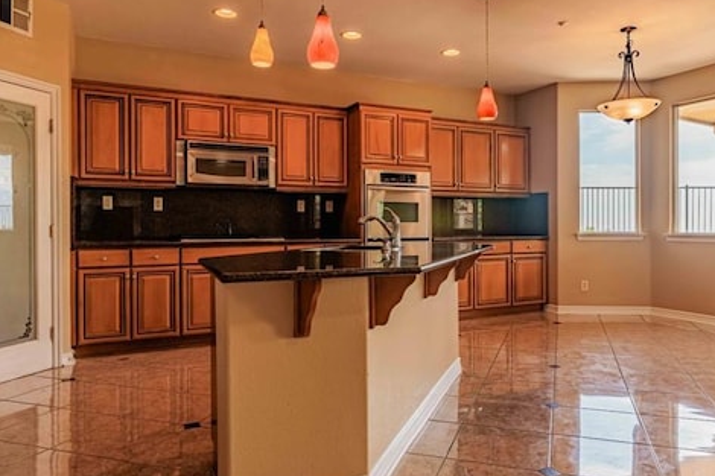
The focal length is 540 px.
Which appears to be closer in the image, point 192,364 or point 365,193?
point 192,364

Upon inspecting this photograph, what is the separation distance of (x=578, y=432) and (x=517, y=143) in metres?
4.36

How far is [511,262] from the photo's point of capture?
236 inches

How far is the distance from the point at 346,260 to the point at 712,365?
3245 millimetres

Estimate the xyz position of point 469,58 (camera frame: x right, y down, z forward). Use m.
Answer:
(1.10, -1.76, 5.23)

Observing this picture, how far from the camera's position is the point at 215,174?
4.98m

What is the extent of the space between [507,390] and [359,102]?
3.38 metres

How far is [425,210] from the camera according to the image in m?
5.66

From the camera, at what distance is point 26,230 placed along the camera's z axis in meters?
3.92

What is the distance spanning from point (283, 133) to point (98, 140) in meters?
1.59

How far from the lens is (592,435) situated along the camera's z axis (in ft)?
8.59

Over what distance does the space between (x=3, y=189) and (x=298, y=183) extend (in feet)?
7.87

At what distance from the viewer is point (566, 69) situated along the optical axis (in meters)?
5.49

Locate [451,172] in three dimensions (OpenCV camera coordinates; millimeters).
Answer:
(1058, -737, 6031)

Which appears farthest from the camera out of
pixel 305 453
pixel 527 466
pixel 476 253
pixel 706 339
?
pixel 706 339

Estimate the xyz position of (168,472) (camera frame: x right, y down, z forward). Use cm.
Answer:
(-79, 99, 234)

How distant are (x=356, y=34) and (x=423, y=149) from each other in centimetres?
156

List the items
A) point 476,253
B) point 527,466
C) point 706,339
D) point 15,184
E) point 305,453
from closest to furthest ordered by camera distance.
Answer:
point 305,453 → point 527,466 → point 476,253 → point 15,184 → point 706,339

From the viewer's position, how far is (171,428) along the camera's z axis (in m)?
2.85

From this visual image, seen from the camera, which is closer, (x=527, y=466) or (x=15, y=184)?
(x=527, y=466)

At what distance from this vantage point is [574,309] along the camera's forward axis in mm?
6023

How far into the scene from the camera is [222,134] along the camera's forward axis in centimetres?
500

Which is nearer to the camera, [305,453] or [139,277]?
[305,453]
